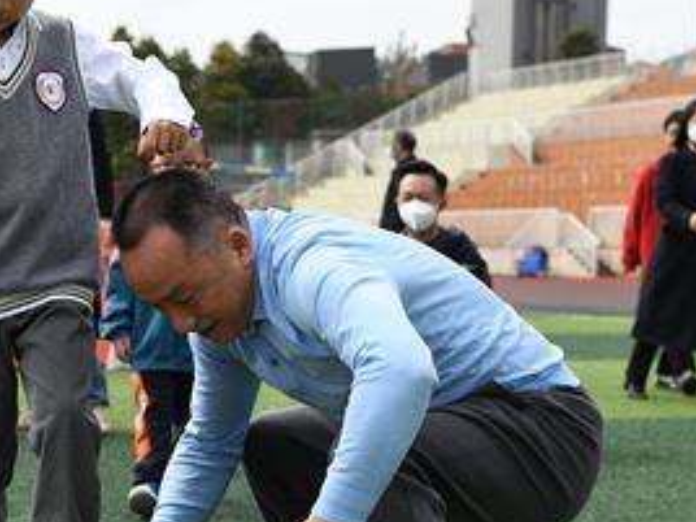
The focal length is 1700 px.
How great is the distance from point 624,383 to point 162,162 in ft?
26.6

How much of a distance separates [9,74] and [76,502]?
36.9 inches

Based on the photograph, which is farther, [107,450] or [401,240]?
[107,450]

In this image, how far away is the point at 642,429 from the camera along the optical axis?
8.84m

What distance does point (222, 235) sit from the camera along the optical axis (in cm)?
293

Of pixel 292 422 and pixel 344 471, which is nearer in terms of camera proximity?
pixel 344 471

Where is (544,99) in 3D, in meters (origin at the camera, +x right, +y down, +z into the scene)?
(5.31, -4.37, 47.36)

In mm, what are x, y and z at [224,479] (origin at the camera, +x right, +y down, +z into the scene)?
(-245, 435, 3359)

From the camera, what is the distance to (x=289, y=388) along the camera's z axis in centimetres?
322

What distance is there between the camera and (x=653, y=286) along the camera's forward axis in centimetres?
1046

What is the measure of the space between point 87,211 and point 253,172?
43.6 metres

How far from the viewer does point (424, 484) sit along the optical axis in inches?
121

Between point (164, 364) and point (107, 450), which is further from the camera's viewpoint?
point (107, 450)

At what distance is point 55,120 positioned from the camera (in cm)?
370

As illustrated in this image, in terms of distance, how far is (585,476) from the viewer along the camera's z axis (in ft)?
11.0

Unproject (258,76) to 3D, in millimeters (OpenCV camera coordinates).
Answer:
(-3460, -7071, 65684)

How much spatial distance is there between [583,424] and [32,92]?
53.8 inches

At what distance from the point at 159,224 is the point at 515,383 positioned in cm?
85

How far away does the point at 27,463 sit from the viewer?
23.9 ft

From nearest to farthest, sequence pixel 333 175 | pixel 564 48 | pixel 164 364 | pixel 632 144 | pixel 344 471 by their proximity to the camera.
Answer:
1. pixel 344 471
2. pixel 164 364
3. pixel 632 144
4. pixel 333 175
5. pixel 564 48

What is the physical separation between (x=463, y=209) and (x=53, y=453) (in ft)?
114

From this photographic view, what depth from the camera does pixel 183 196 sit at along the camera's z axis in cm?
289

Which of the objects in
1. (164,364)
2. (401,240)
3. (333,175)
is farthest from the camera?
(333,175)
